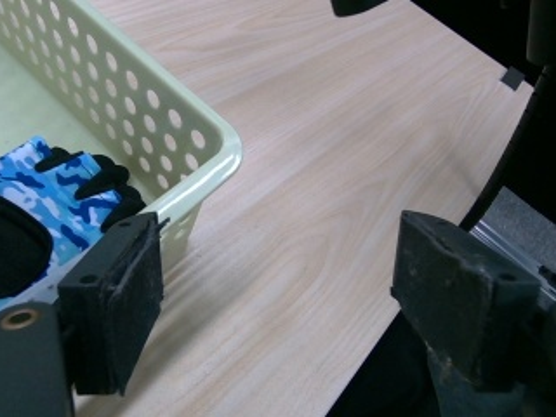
> Checking: how far is the point at (179, 367) from my camera right now? A rough figure will do. Tell me briefly.
From the lens, the point at (179, 367) is about 177 mm away.
> What's the camera's distance to the point at (327, 197)? A rough figure will do. Tell me briefly.
The range from the camera to the point at (327, 197) is 268 mm.
> From this vantage point, how far off is the point at (157, 94)? A rough figure will do. Tell me briefly.
The distance from the camera to the point at (157, 94) is 167 mm.
> Checking: how far is the point at (119, 96) from the point at (157, 94)? A rough figure will do. Tell me briefly.
The distance from the point at (119, 96) to the point at (157, 94) is 33 mm.
